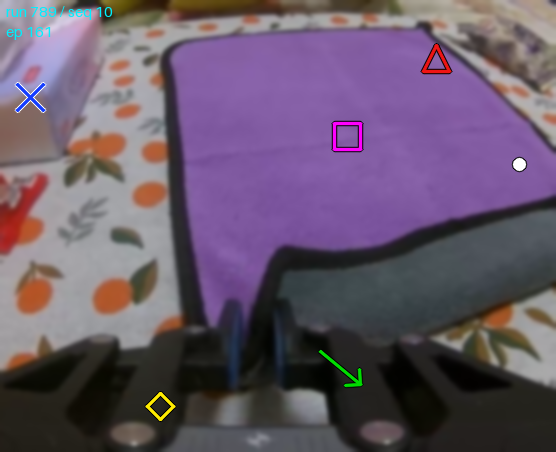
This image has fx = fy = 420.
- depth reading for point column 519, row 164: 270 millimetres
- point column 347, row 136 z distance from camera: 277 millimetres
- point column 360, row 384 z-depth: 77 millimetres
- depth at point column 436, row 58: 375 millimetres
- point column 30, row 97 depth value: 219 millimetres
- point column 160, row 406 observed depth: 67 millimetres
